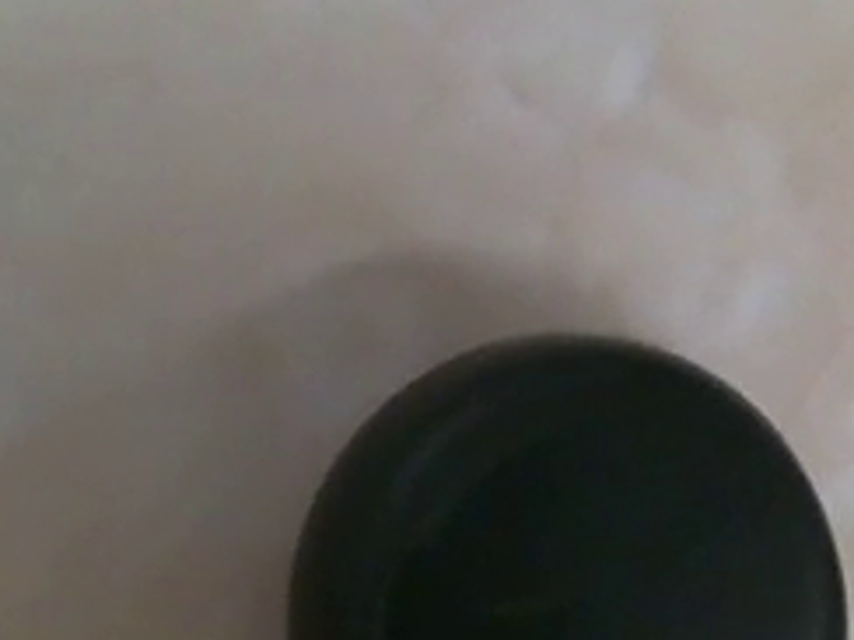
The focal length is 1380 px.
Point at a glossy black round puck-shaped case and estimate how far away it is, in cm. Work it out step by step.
Location: (568, 620)
Edge pixels: (288, 626), (845, 626)
Size in pixels = 845 - 288 = 557 px
True size: about 4.8 cm
Depth = focal length * true size / size in pixels = 1380 * 4.8 / 557 = 11.9 cm
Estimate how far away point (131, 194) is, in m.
0.122
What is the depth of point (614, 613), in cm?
11.1
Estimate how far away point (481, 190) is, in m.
0.133
